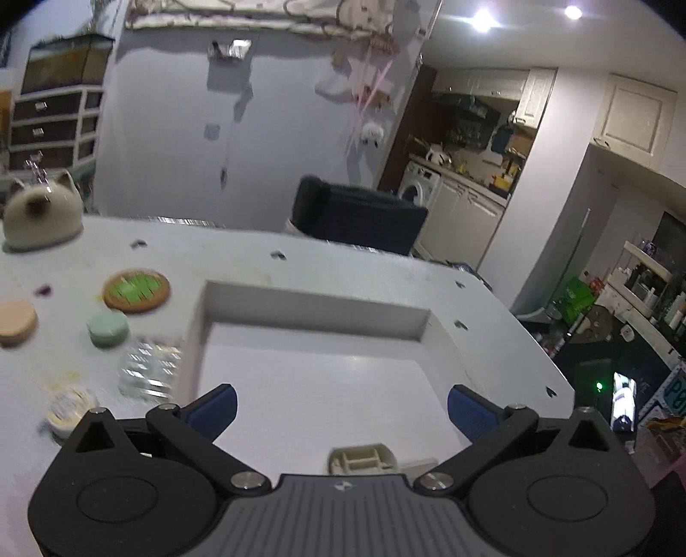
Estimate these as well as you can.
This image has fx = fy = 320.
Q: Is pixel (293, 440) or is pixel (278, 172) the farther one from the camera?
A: pixel (278, 172)
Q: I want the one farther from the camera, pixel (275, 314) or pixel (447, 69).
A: pixel (447, 69)
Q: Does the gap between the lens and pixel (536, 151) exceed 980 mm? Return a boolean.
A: true
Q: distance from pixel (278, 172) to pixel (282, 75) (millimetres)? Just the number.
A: 381
